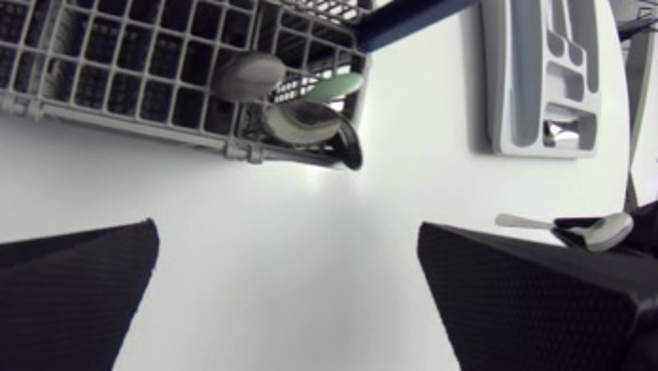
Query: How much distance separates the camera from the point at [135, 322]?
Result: Approximately 277 millimetres.
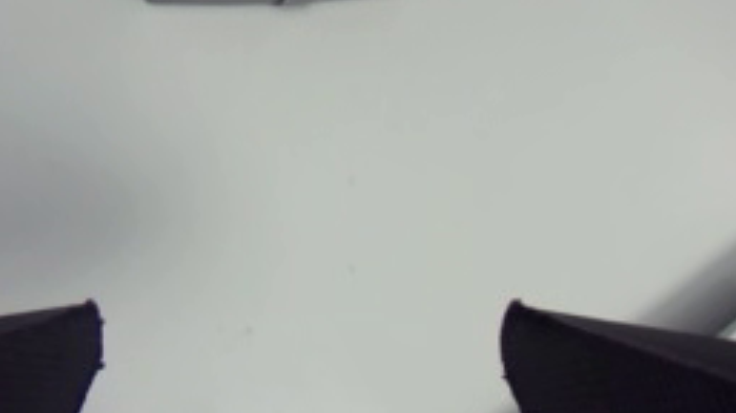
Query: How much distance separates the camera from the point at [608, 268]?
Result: Approximately 331 millimetres.
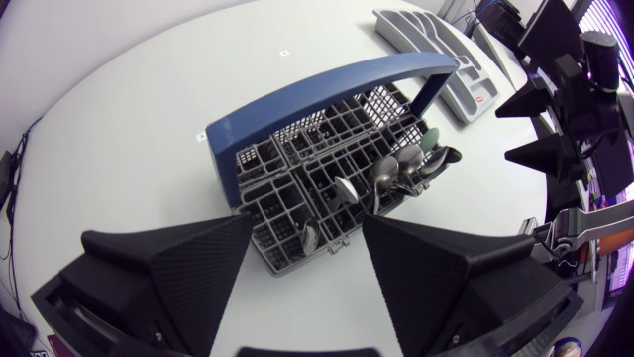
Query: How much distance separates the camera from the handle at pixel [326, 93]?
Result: Approximately 103 millimetres.
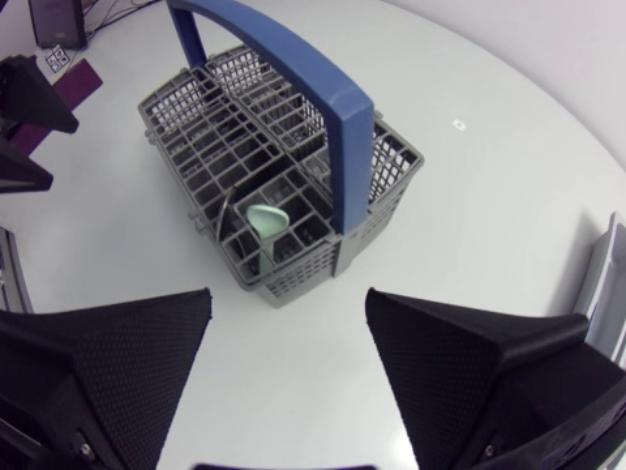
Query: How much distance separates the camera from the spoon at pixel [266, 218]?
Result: Approximately 159 millimetres.
